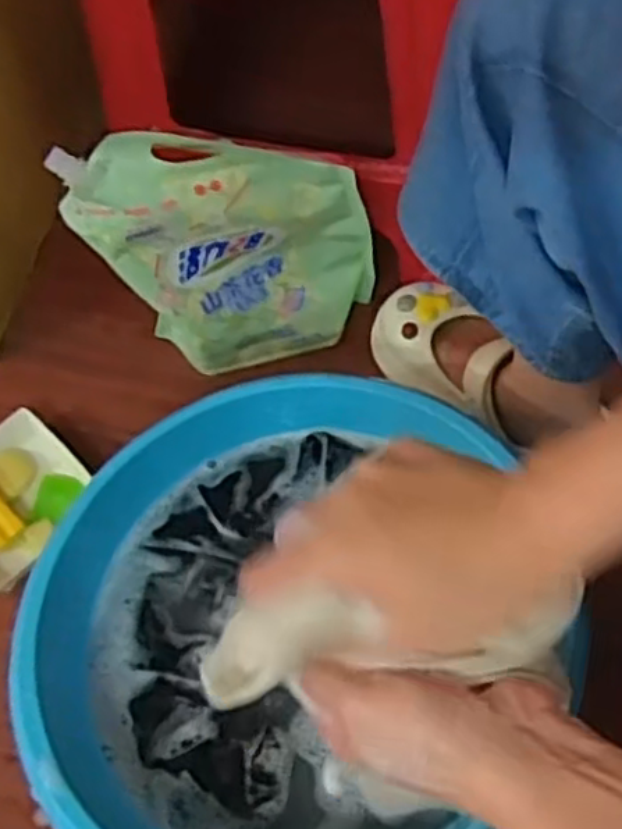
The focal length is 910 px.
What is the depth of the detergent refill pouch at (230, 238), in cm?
73.2
